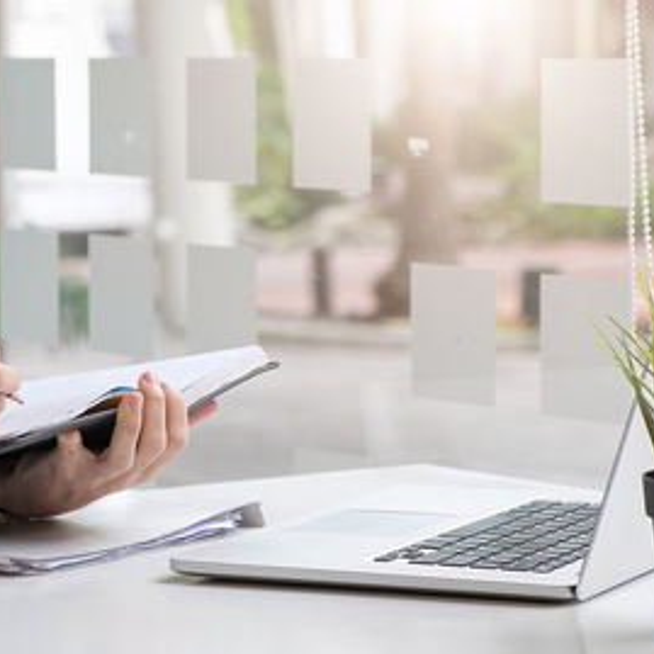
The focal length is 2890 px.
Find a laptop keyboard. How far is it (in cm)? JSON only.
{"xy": [511, 540], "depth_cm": 167.1}
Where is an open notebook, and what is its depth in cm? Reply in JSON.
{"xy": [52, 414], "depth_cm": 170.4}
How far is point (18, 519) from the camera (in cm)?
182.1
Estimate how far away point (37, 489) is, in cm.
179.0
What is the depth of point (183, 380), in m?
1.78
